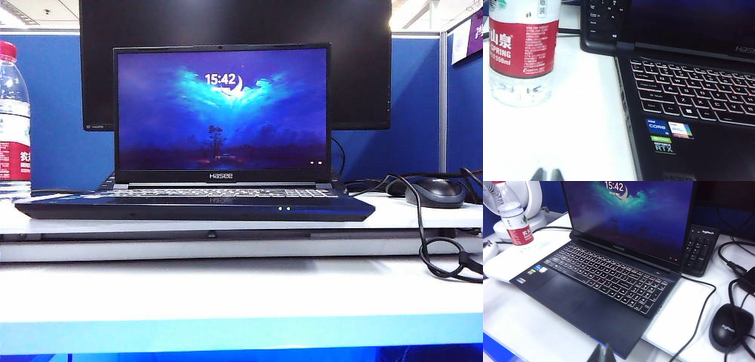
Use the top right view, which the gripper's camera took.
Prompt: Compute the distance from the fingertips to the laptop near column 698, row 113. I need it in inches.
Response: 9.1 inches

